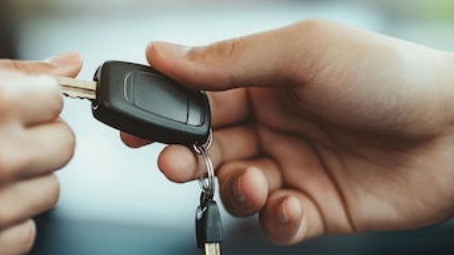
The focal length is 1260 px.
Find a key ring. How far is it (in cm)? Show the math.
Location: (208, 172)
Endpoints: (206, 207), (207, 135)
Size in the image = √((207 − 206)² + (207 − 135)²) = 72 px
Actual size ≈ 3.1 cm
Depth = focal length × actual size ÷ size in the image = 1260 × 3.1 ÷ 72 = 54.2 cm
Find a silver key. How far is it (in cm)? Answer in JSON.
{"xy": [211, 252], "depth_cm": 51.3}
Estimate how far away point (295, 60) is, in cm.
53.8
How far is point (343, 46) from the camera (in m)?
0.55
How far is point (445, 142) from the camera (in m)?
0.58
